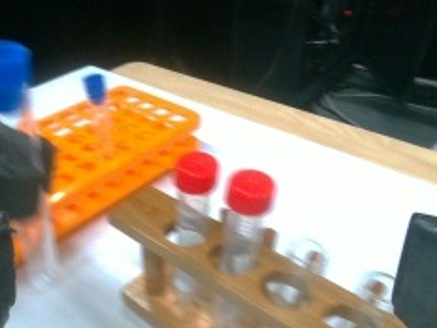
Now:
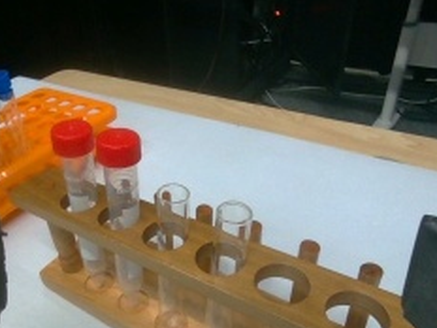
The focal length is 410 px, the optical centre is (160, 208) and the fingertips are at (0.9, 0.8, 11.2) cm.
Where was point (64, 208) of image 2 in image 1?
[166, 237]
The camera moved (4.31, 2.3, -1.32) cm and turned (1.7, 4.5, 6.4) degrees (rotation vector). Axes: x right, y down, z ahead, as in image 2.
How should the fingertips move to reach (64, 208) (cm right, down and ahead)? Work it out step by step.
Same point in image 1: (166, 237)
Lens distortion: small
With the camera's turn undone = (166, 237) rotated by (-1.7, -4.5, -6.4) degrees = (138, 250)
Disparity in x = 138 − 64 = 74 px
Pixels from centre = 138 − 160 = -22 px
Depth = (focal length × move right − pixels from centre × move ahead) ÷ disparity = (410 × 4.31 − (-22) × (-1.32)) ÷ 74 = (1767.1 − 29.04) ÷ 74 = 1738.06 ÷ 74 = 23.5 cm
Right of the camera = (x − centre x) × depth ÷ focal length = (64 − 160) × 23.5 ÷ 410 = -5.5 cm
Down from the camera = (y − centre y) × depth ÷ focal length = (208 − 208) × 23.5 ÷ 410 = 0.0 cm
Offset = (right, down, depth) − fingertips = (-5.5, 0.0, 23.5) − (0.9, 0.8, 11.2) = (-6.4, -0.8, 12.3) cm
Between the fingers? no
